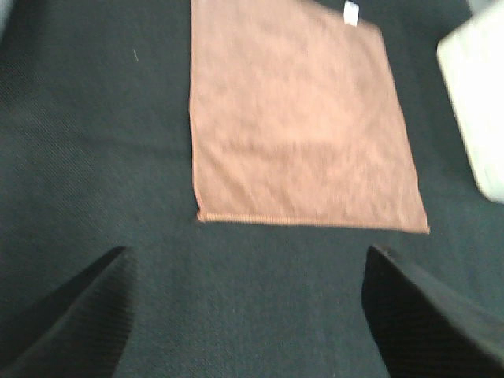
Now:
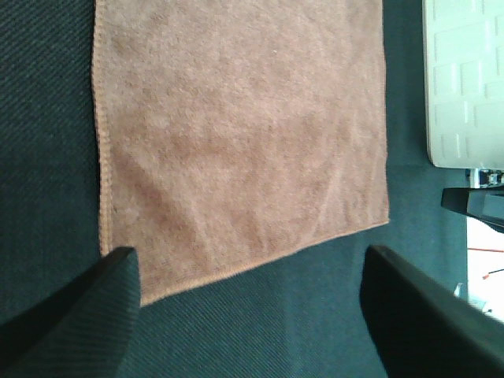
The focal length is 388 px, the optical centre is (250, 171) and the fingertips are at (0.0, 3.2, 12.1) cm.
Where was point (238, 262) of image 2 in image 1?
[276, 214]
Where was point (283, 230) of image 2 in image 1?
[311, 206]
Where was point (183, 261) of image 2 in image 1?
[238, 204]
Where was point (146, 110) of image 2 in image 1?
[215, 127]
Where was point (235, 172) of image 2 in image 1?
[271, 165]
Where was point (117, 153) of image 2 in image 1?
[201, 144]
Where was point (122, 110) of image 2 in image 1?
[203, 126]
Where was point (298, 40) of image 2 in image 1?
[314, 100]
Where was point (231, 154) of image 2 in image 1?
[267, 155]
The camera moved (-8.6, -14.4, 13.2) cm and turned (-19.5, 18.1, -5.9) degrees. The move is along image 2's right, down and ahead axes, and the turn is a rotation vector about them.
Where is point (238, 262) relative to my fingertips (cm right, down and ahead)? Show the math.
Same point in image 1: (276, 214)
Lens distortion: small
Corrected for the turn = (276, 214) rotated by (19.5, -18.1, 5.9) degrees = (152, 74)
Parallax in y = 74 - 262 = -188 px
Pixels from centre = 74 - 171 = -97 px
Depth = (focal length * move down - pixels from centre * move ahead) / parallax = (388 * (-14.4) - (-97) * 13.2) / (-188) = (-5587.2 - (-1280.4)) / (-188) = -4306.8 / (-188) = 22.9 cm
Right of the camera = (x - centre x) * depth / focal length = (238 - 250) * 22.9 / 388 = -0.7 cm
Down from the camera = (y - centre y) * depth / focal length = (262 - 171) * 22.9 / 388 = 5.4 cm
Offset = (right, down, depth) - fingertips = (-0.7, 5.4, 22.9) - (0.0, 3.2, 12.1) = (-0.7, 2.2, 10.8) cm
Between the fingers? no
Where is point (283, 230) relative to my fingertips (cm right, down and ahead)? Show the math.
Same point in image 1: (311, 206)
Lens distortion: small
Corrected for the turn = (311, 206) rotated by (19.5, -18.1, 5.9) degrees = (189, 71)
Parallax in y = 71 - 230 = -159 px
Pixels from centre = 71 - 171 = -100 px
Depth = (focal length * move down - pixels from centre * move ahead) / parallax = (388 * (-14.4) - (-100) * 13.2) / (-159) = (-5587.2 - (-1320)) / (-159) = -4267.2 / (-159) = 26.8 cm
Right of the camera = (x - centre x) * depth / focal length = (283 - 250) * 26.8 / 388 = 2.3 cm
Down from the camera = (y - centre y) * depth / focal length = (230 - 171) * 26.8 / 388 = 4.1 cm
Offset = (right, down, depth) - fingertips = (2.3, 4.1, 26.8) - (0.0, 3.2, 12.1) = (2.3, 0.9, 14.7) cm
Between the fingers? no
